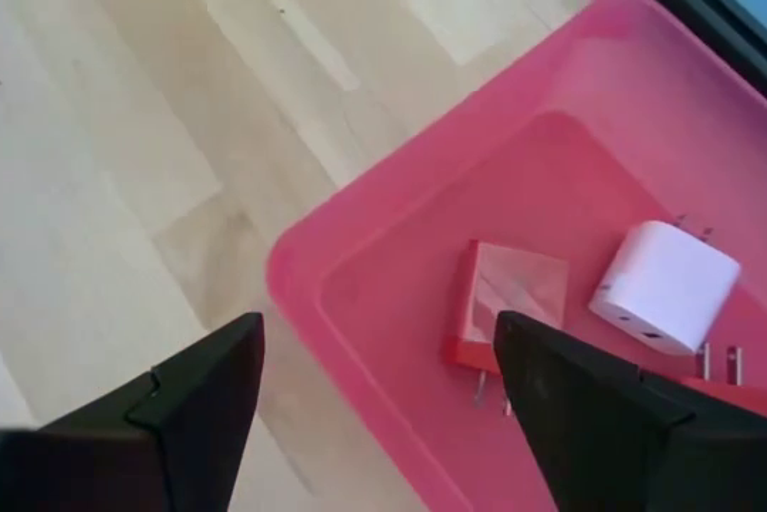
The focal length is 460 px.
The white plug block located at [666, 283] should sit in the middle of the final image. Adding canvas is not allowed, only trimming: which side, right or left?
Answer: Left.
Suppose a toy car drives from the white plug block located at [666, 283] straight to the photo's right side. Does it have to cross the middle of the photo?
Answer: No.
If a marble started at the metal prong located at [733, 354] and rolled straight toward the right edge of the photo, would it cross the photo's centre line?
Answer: No.
